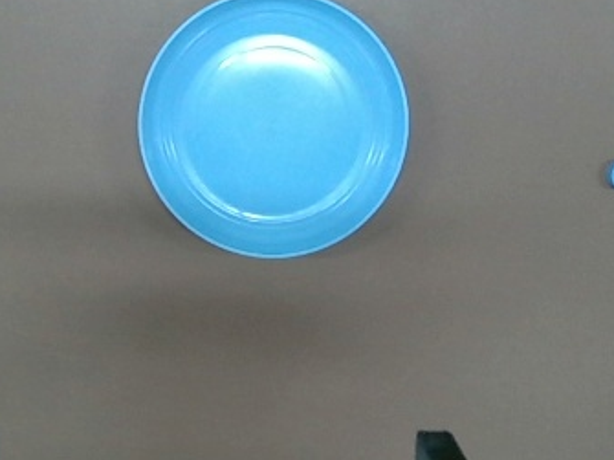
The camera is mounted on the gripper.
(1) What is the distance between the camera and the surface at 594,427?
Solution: 24 in
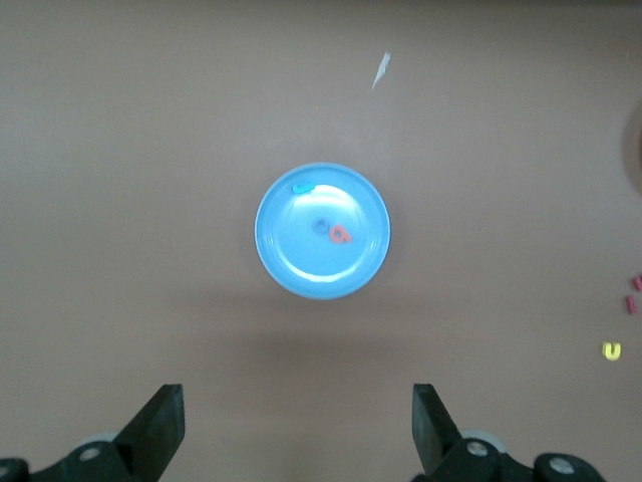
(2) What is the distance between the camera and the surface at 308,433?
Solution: 24 in
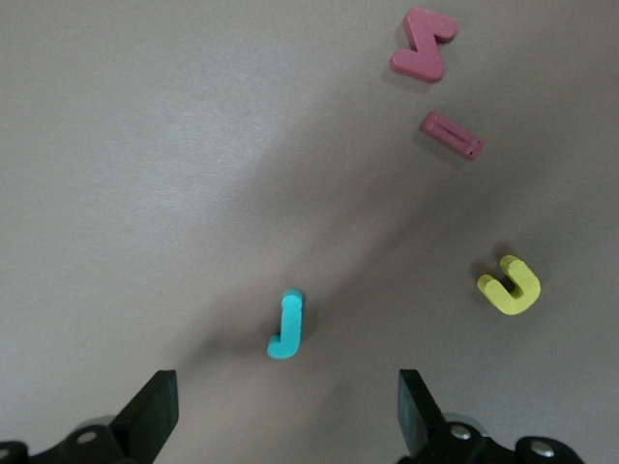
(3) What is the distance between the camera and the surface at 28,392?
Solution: 8 in
